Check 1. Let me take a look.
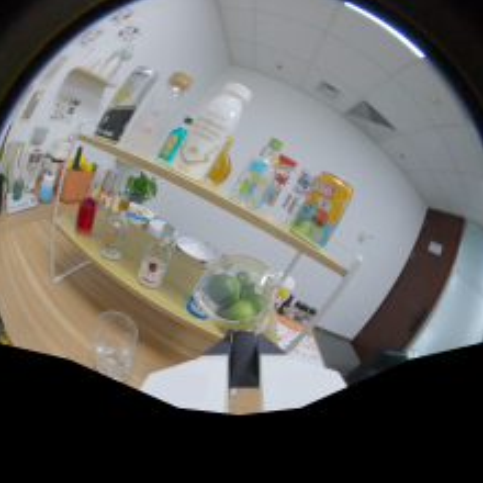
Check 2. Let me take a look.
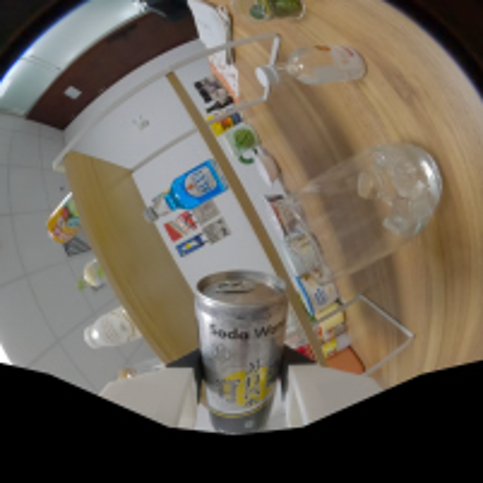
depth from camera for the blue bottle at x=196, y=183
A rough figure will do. Around 20 cm.
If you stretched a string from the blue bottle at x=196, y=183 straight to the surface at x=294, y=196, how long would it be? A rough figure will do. About 12 cm, straight-line.
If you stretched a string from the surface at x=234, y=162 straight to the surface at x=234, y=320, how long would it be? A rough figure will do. About 204 cm, straight-line.
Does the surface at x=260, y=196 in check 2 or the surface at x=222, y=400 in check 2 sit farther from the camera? The surface at x=260, y=196 in check 2 is deeper.
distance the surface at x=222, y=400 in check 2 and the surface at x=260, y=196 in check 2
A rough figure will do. roughly 198 cm
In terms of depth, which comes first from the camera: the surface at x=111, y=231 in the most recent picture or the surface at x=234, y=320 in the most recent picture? The surface at x=234, y=320 in the most recent picture is closer to the camera.
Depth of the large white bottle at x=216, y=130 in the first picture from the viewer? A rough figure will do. I'd say 20 cm.
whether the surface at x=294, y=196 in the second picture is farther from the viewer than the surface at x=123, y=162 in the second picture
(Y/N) N
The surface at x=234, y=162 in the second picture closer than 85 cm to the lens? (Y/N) N
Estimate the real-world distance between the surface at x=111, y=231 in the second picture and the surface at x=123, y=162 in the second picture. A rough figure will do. About 225 cm.
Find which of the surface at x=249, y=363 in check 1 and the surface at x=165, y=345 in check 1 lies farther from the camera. The farther one is the surface at x=165, y=345 in check 1.
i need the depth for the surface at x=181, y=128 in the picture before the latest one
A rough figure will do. Approximately 31 cm.
